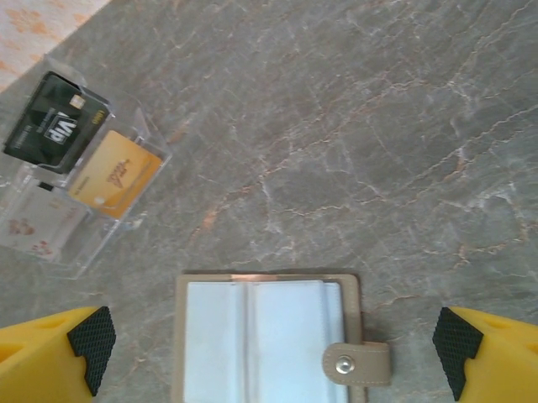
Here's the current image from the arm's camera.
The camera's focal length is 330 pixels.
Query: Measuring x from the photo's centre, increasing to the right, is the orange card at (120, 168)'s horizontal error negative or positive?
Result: negative
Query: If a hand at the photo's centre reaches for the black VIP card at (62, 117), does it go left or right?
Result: left
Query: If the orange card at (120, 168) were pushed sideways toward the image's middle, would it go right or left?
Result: right
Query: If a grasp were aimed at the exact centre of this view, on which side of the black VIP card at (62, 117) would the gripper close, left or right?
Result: right
